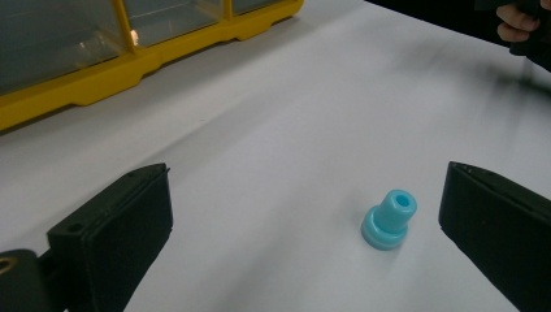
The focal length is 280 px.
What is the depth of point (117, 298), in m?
0.065
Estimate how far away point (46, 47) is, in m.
0.208
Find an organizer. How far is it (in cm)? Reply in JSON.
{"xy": [83, 47], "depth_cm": 22.7}
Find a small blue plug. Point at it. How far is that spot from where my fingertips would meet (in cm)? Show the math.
Where the fingertips would meet: pixel (299, 174), depth ≈ 11.4 cm
Small blue plug: pixel (387, 217), depth ≈ 16.2 cm
Ahead = object depth - fingertip depth = 16.2 - 11.4 = 4.8 cm
Right of the fingertips ≈ 5.5 cm
Down from the fingertips ≈ 2.8 cm
Distance = √(ahead² + right² + down²) = √(4.8² + 5.5² + 2.8²) = 7.8 cm
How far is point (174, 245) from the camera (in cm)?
16.6
